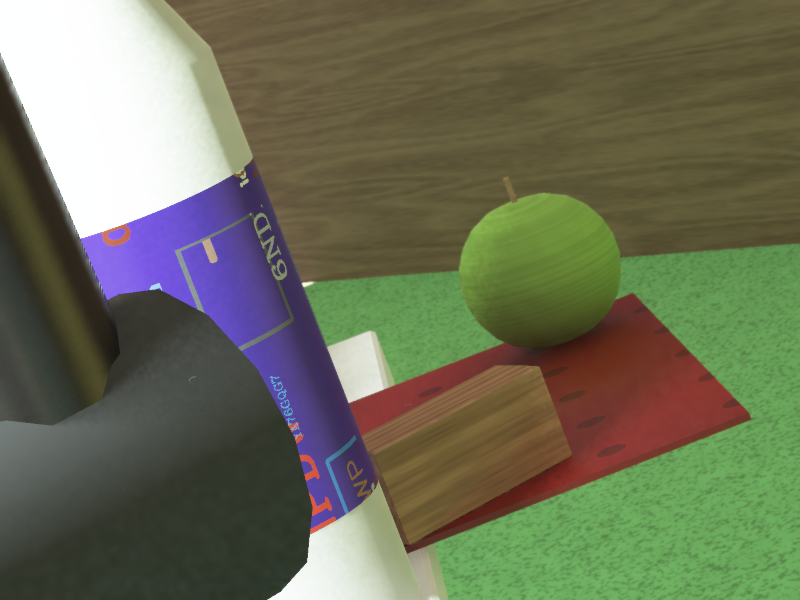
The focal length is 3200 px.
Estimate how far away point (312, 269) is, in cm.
575.8
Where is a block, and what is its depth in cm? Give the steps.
Location: (466, 448)
Endpoints: (439, 395), (494, 499)
Span in the image = √((494 - 439)² + (499 - 395)²) = 118 px
Actual span ≈ 4.1 cm
Distance = focal length · actual span / span in the image = 3200 · 4.1 / 118 = 111.2 cm
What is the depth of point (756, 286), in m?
4.51
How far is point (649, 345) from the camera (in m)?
1.21
